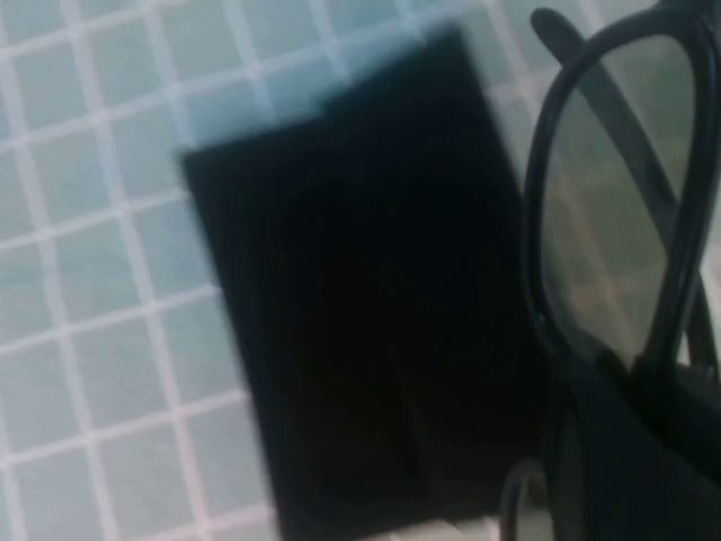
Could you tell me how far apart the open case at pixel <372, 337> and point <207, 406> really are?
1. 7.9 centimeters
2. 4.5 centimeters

1.

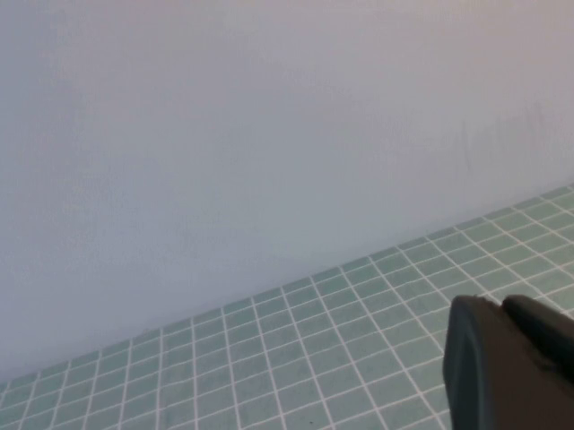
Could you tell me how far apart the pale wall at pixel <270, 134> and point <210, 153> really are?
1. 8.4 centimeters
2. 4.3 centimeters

1.

